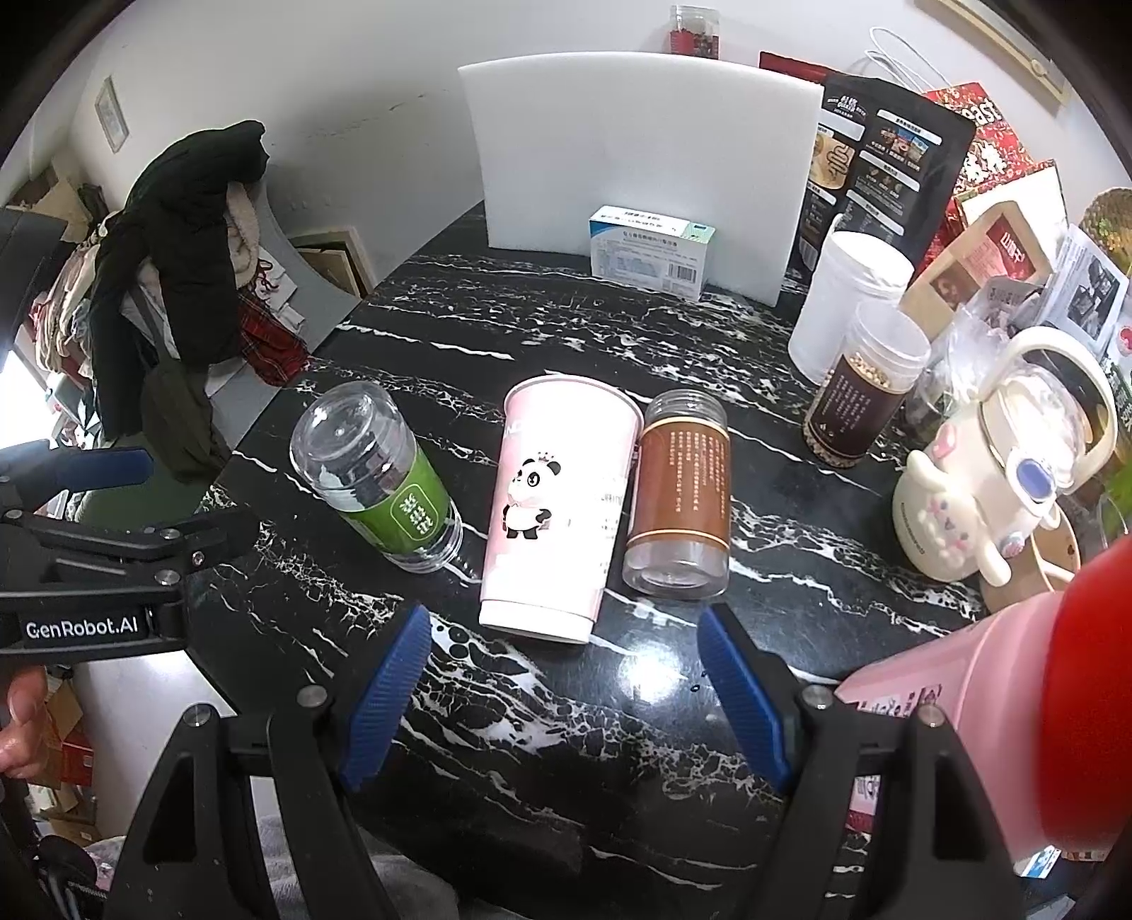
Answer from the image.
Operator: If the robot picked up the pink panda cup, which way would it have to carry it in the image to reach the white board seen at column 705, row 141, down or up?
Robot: up
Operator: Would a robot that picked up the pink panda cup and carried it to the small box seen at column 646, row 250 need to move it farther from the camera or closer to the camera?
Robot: farther
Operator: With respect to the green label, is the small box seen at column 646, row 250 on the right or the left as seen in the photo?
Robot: right
